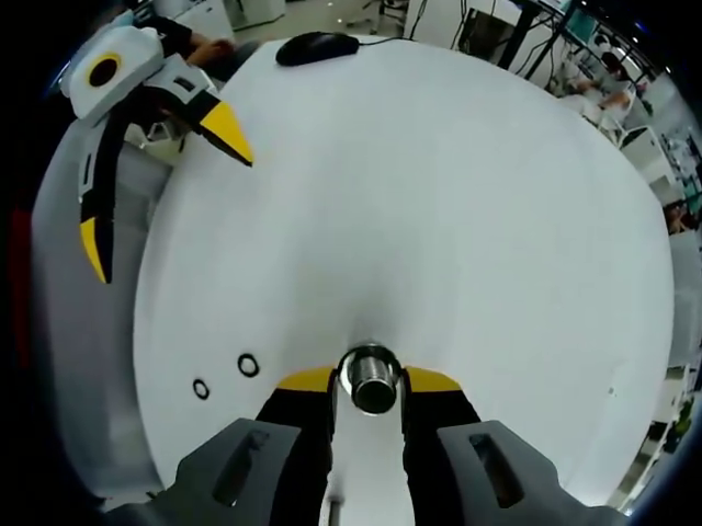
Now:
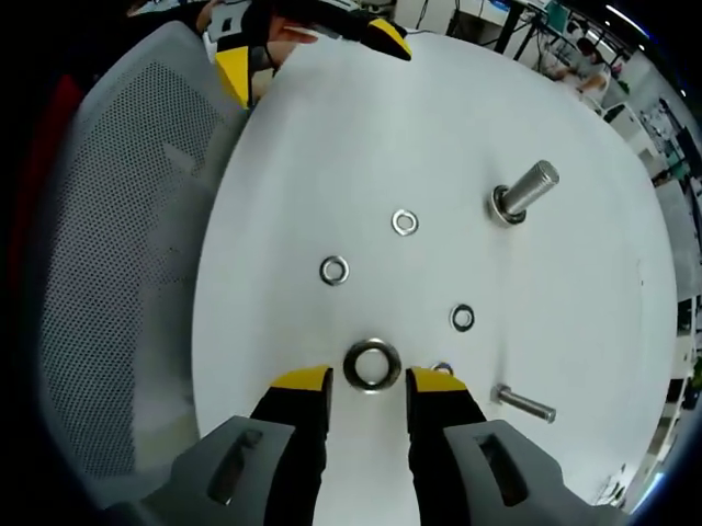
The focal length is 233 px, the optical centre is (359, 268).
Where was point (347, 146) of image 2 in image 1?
[215, 266]
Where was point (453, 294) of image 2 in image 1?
hidden
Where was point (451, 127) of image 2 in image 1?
[342, 227]
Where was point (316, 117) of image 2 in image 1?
[200, 218]
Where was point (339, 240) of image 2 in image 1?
[205, 367]
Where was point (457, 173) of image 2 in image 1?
[323, 310]
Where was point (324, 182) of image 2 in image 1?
[195, 309]
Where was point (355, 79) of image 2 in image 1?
[255, 145]
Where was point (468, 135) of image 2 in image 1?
[366, 238]
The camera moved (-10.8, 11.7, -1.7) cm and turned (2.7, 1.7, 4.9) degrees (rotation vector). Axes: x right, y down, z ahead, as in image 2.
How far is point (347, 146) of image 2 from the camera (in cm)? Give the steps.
Match in image 1: (215, 266)
Lens distortion: too large to triangulate
Depth: about 17.4 cm
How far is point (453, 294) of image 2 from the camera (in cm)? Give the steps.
Match in image 1: hidden, so can't triangulate
Depth: about 14.8 cm
